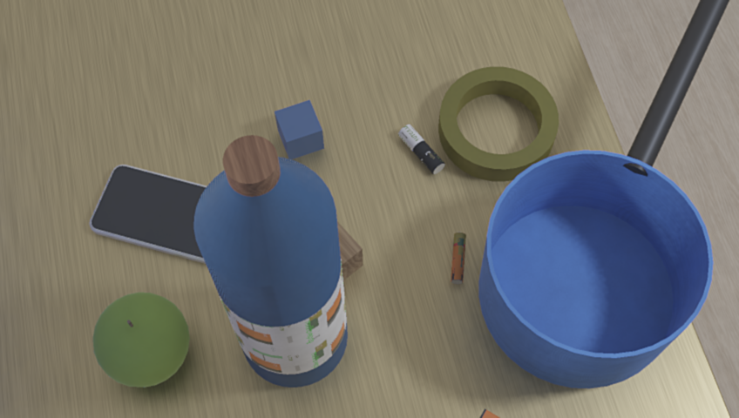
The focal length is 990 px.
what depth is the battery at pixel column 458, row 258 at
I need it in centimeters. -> 83
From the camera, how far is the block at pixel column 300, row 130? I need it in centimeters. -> 86
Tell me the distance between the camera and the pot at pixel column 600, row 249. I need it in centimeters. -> 84
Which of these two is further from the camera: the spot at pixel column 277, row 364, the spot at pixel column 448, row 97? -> spot at pixel column 448, row 97
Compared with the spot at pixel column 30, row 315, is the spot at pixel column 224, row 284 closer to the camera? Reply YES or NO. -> YES
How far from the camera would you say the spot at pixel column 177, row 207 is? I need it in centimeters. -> 86
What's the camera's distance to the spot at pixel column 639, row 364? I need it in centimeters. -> 75
